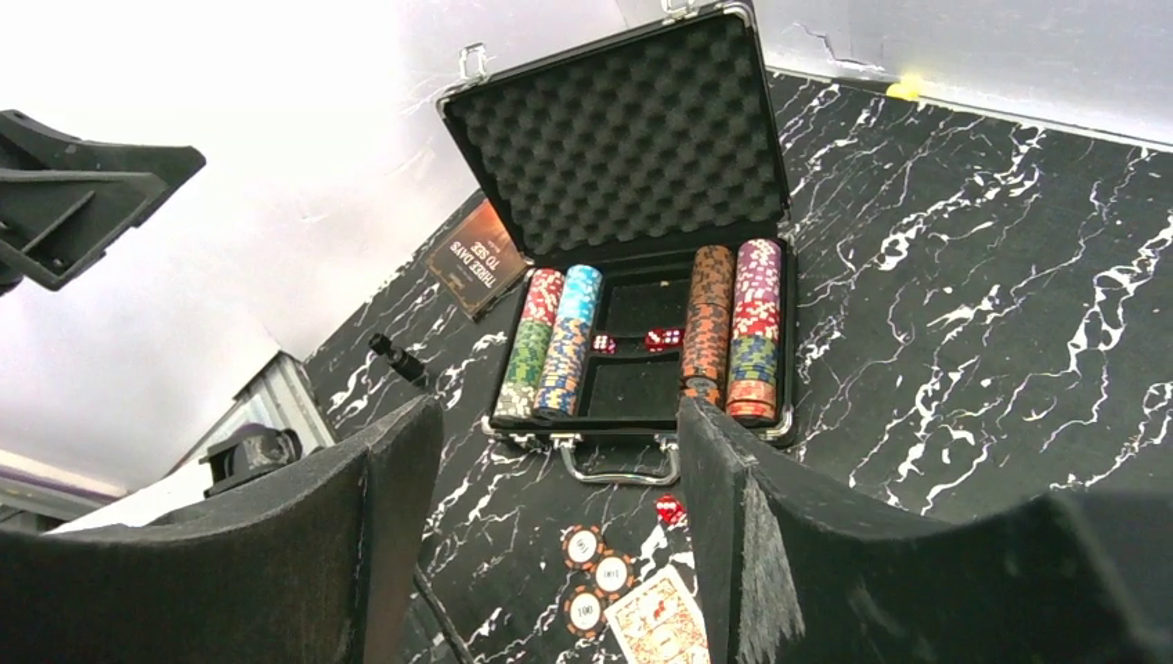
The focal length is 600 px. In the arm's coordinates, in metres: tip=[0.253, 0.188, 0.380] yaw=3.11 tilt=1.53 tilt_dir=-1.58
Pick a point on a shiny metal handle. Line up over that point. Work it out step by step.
Shiny metal handle: at (563, 441)
Where the gripper would land: (799, 652)
Error right in the picture ≈ -0.168 m
Error up in the picture ≈ 0.185 m
Picture right, in the arm's axes = (cos(yaw), sin(yaw)) = (cos(3.11), sin(3.11)) = (-1.000, 0.032)
Picture up, in the arm's axes = (-sin(yaw), cos(yaw)) = (-0.032, -1.000)
Move = error right × picture right + error up × picture up = -0.168 × (-1.000, 0.032) + 0.185 × (-0.032, -1.000) = (0.162, -0.190) m
New position = tip + move = (0.253, 0.188) + (0.162, -0.190) = (0.415, -0.002) m
Length of the move = √(0.162² + (-0.190)²) = 0.250 m
Lined up already (within 0.02 m)? 0.250 ≥ 0.02, so no
